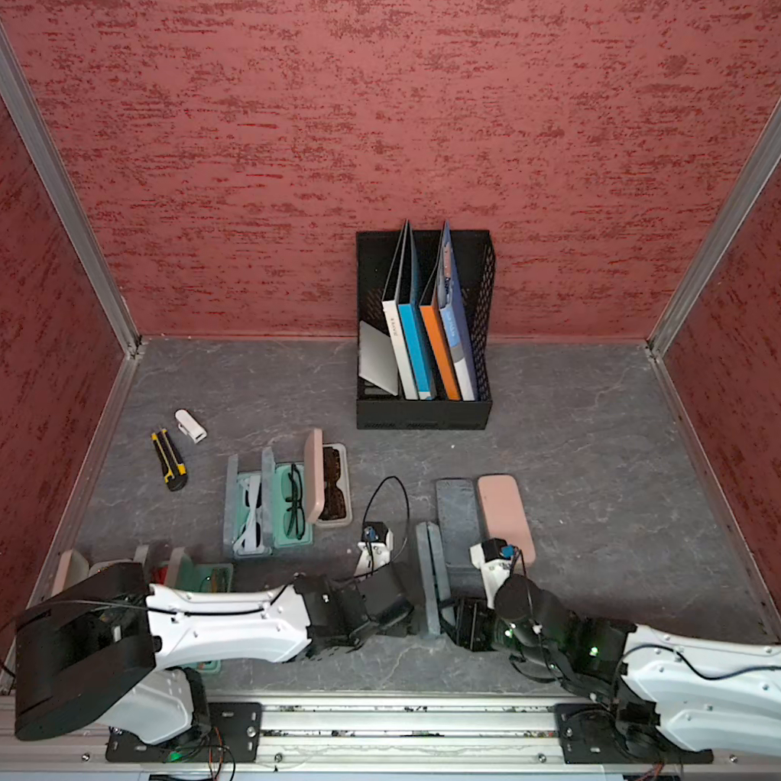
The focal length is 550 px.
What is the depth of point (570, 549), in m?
0.931
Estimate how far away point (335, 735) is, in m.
0.763
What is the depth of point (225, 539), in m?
0.852
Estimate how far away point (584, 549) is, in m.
0.932
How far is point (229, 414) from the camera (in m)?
1.103
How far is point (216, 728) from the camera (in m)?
0.751
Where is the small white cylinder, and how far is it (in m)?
(186, 424), 1.052 m
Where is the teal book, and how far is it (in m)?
(424, 367), 0.971 m
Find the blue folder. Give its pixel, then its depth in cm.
(463, 359), 94.5 cm
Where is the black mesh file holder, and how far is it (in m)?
(374, 411), 1.041 m
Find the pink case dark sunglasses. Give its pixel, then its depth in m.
(327, 471), 1.008 m
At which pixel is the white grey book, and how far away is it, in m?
(408, 383), 1.000 m
